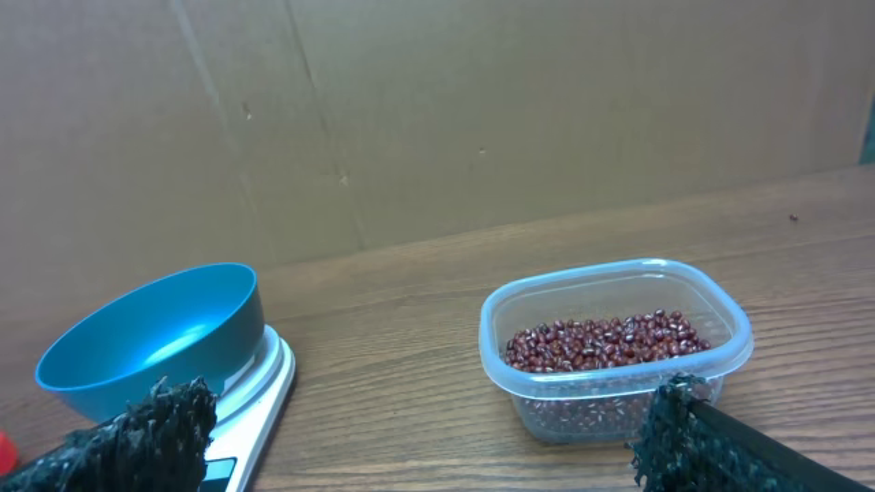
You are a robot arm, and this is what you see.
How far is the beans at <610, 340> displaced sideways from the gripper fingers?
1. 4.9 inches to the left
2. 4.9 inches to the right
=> 2.
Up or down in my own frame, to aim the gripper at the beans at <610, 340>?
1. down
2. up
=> 1.
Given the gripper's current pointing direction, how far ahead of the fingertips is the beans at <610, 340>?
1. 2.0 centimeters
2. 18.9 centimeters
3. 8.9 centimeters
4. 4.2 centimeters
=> 2.
